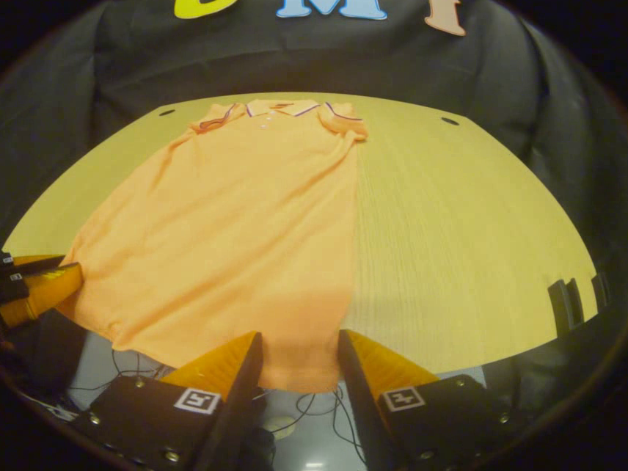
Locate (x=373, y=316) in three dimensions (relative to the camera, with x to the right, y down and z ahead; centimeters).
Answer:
(4.5, 6.7, 16.0)

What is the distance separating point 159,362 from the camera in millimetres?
119

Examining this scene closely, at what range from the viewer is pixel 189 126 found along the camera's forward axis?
346mm

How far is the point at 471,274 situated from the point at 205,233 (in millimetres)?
257

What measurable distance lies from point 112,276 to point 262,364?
0.560 ft

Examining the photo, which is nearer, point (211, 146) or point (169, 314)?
point (169, 314)

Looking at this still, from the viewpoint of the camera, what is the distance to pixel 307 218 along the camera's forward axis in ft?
0.72

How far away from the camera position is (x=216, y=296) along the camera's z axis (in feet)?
0.53

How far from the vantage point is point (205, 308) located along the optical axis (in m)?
0.15

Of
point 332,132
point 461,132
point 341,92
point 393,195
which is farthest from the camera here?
point 341,92

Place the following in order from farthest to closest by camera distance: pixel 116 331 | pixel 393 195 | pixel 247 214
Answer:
pixel 393 195, pixel 247 214, pixel 116 331

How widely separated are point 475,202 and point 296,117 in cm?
37.1

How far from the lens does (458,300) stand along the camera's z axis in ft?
0.55

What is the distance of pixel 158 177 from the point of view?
26.1cm

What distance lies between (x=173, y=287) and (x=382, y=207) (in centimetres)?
21.9

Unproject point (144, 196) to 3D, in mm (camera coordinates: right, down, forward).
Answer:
(-211, -56, 234)

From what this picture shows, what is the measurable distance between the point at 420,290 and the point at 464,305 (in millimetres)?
47

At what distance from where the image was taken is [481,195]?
27.2 centimetres

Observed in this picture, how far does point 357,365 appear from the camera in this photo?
0.10 m

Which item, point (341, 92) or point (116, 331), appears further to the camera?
point (341, 92)

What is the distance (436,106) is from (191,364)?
2.989 feet

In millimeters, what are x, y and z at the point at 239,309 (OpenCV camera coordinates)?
(-54, 62, 157)

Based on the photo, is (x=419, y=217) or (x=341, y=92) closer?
(x=419, y=217)
